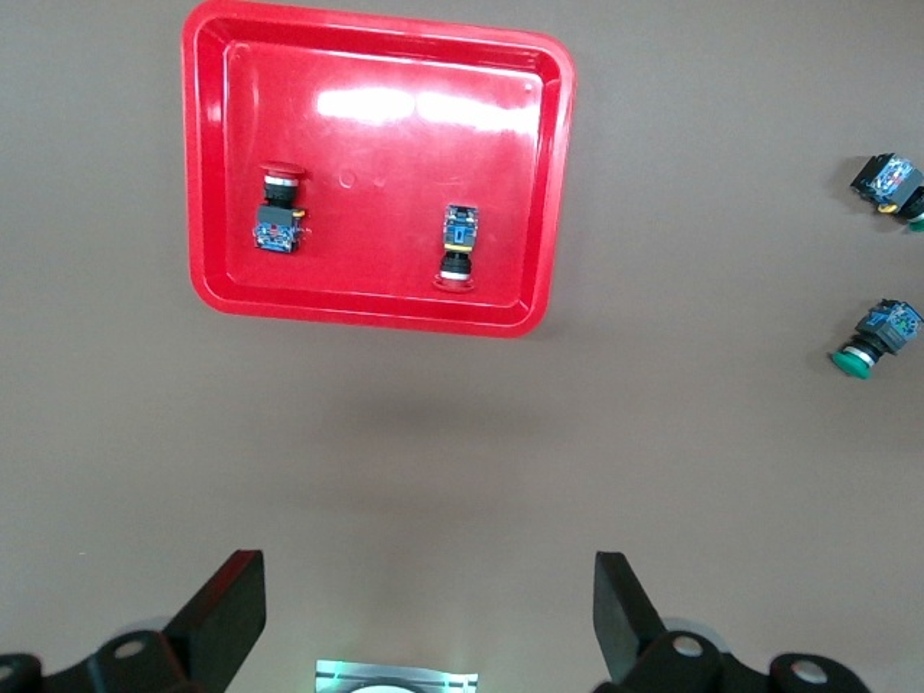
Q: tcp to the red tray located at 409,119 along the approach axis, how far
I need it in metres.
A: Estimated 0.364 metres.
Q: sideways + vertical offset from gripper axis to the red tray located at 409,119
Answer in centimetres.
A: It's 4.2 centimetres to the left and 24.3 centimetres up in the gripper's frame.
